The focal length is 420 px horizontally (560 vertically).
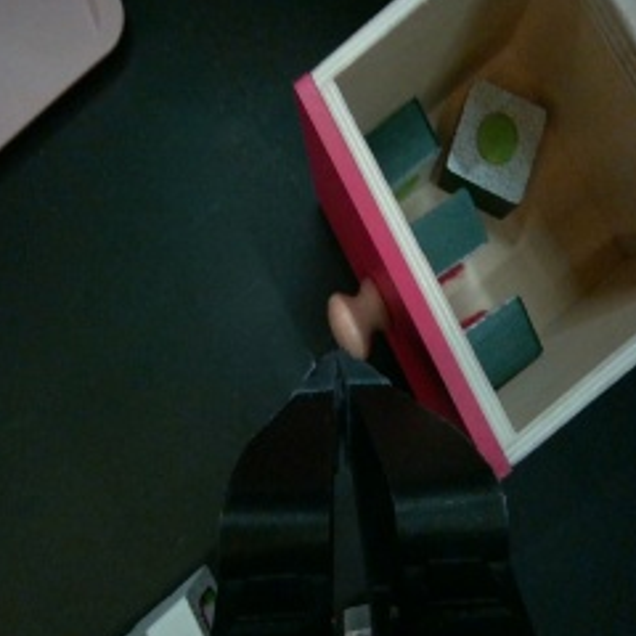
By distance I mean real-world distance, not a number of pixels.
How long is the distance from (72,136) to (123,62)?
0.04 meters

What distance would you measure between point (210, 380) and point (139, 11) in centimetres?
17.2

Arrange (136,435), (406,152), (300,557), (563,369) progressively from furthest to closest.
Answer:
(136,435), (406,152), (563,369), (300,557)

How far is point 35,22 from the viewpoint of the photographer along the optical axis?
9.72 inches

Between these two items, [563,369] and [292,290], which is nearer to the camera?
[563,369]

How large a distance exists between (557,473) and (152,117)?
0.26 meters

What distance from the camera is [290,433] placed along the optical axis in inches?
3.67

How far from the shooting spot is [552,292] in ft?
0.68

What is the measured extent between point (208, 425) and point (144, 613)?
7.6 cm

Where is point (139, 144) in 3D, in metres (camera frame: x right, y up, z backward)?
(-0.102, 0.074, -0.236)

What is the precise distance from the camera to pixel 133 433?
21.6 cm

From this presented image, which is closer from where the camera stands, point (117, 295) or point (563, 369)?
point (563, 369)

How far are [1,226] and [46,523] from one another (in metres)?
0.13

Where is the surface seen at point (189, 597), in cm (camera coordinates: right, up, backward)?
(-6.1, -9.9, -19.4)

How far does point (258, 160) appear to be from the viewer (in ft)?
0.76

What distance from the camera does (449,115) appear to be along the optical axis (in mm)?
216

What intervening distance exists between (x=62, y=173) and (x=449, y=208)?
0.21 metres

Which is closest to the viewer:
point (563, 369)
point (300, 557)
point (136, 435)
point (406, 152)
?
point (300, 557)

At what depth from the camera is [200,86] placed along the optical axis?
239 millimetres

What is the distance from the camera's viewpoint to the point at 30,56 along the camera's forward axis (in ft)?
0.80

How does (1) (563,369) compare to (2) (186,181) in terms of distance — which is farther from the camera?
(2) (186,181)

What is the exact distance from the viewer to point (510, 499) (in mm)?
204

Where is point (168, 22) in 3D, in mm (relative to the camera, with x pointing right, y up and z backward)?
(-89, 131, -246)
